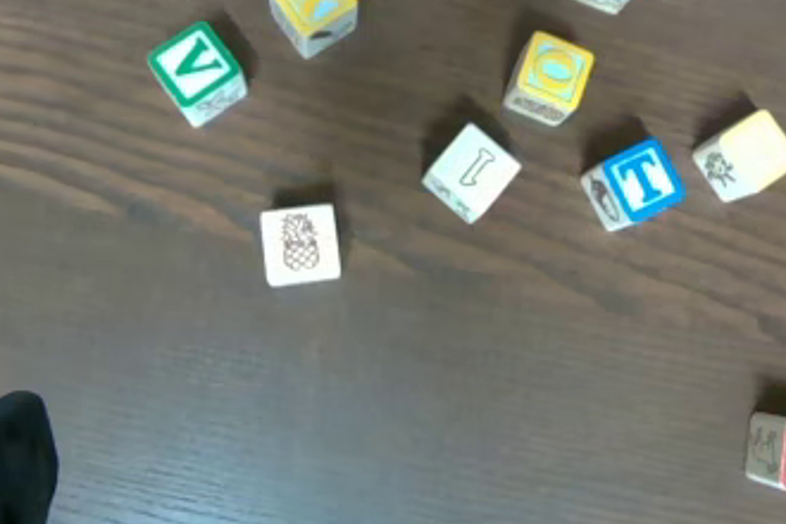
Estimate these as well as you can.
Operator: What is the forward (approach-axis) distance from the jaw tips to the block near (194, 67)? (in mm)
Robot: About 246 millimetres.
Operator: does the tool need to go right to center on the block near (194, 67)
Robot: No
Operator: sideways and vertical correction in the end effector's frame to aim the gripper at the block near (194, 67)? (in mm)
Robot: Left: 97 millimetres; down: 37 millimetres.
